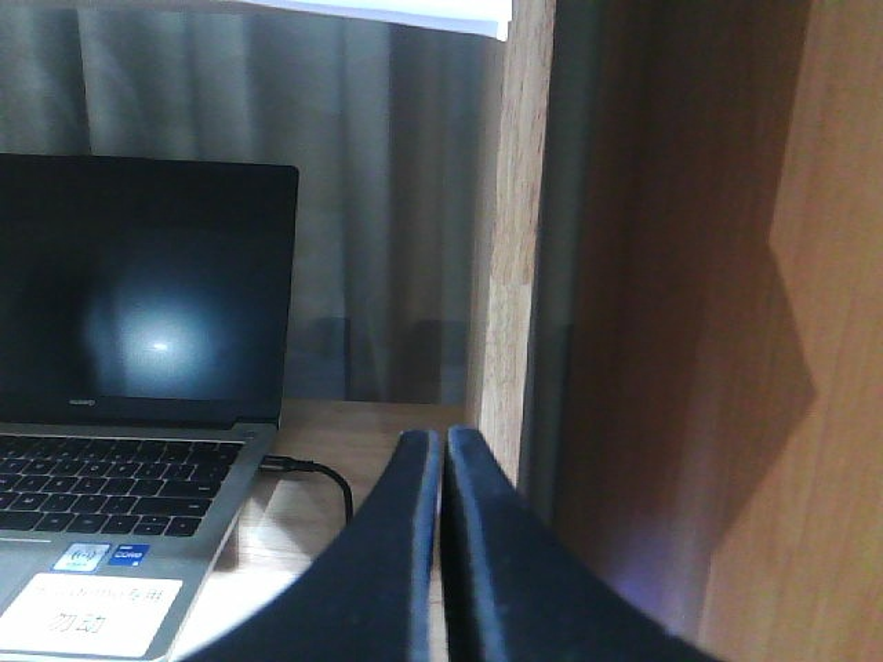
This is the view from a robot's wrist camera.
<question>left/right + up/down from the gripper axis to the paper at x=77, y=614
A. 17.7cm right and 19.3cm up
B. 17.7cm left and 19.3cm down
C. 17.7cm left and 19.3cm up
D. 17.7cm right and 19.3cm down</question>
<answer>B</answer>
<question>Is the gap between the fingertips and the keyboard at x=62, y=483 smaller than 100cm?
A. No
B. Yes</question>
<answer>B</answer>
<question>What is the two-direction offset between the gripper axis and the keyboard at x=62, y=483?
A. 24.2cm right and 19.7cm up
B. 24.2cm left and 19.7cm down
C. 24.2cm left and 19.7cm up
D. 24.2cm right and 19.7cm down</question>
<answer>B</answer>
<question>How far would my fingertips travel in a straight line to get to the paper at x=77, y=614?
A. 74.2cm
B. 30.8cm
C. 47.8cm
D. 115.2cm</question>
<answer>B</answer>
